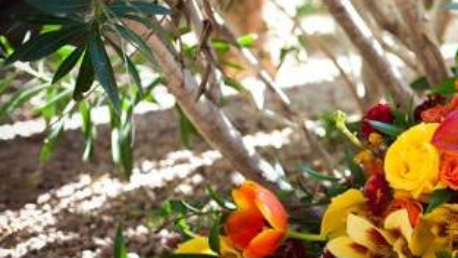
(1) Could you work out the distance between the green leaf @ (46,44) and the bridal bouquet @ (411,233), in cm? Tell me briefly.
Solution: approx 38 cm
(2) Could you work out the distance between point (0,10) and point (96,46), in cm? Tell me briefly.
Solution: approx 18 cm
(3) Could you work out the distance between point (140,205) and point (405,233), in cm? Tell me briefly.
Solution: approx 59 cm
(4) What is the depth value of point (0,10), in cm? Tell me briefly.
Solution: 154 cm from the camera.
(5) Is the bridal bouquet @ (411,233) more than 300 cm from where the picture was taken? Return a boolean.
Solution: false
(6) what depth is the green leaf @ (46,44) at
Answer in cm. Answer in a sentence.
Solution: The depth is 140 cm.
